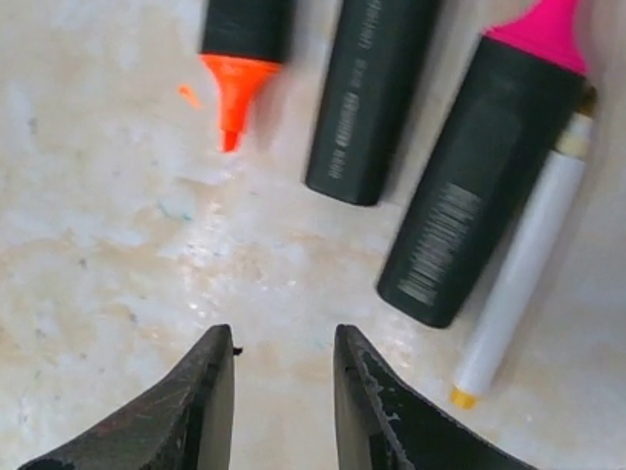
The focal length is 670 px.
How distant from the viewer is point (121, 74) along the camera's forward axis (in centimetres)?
22.9

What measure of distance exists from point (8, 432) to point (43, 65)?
158mm

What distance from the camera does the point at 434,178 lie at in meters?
0.170

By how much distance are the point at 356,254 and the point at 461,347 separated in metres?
0.040

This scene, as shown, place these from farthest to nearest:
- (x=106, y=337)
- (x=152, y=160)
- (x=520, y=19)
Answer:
1. (x=106, y=337)
2. (x=152, y=160)
3. (x=520, y=19)

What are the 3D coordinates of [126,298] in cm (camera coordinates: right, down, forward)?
(-6.8, 2.3, 24.2)

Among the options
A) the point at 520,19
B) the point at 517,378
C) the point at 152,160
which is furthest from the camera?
the point at 152,160

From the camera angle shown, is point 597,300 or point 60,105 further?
point 60,105

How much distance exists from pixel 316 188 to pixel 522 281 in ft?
0.200

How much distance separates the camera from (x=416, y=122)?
184 millimetres

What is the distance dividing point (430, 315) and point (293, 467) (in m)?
0.079

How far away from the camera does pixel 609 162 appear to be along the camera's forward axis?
16.4cm

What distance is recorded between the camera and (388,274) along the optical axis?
7.18 inches

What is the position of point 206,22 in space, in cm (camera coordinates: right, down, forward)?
(-3.1, -6.2, 19.5)

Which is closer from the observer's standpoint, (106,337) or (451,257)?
(451,257)

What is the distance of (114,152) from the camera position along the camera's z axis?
0.236m

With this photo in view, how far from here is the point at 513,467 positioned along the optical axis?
2.96 inches

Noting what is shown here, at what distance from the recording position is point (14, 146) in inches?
10.18

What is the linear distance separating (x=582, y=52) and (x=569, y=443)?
10.1 centimetres

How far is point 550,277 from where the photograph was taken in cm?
17.4

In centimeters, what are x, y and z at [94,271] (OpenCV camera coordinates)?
(-8.2, 1.4, 24.8)

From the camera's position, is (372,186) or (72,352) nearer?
(372,186)

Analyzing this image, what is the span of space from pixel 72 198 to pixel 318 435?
0.125 meters
